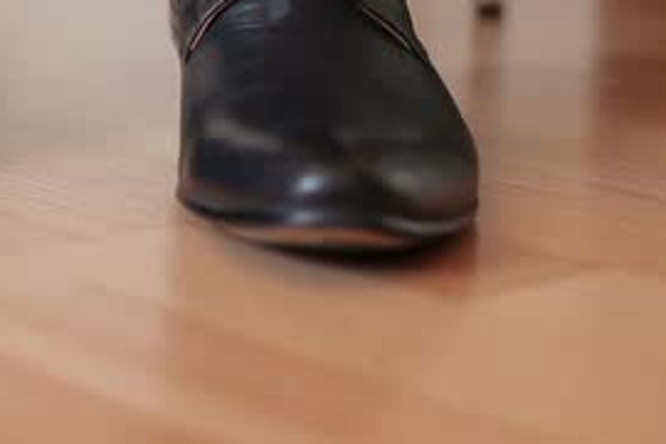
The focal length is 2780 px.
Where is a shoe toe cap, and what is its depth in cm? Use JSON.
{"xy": [329, 176], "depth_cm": 91.4}
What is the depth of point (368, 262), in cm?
93.2
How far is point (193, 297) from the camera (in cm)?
91.3
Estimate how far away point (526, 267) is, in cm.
93.7
